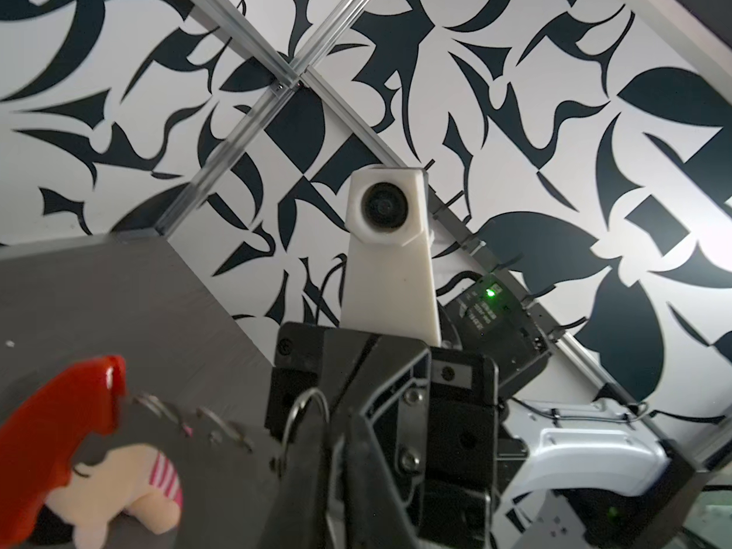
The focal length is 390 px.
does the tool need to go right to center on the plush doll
No.
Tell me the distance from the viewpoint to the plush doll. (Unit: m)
~0.352 m.
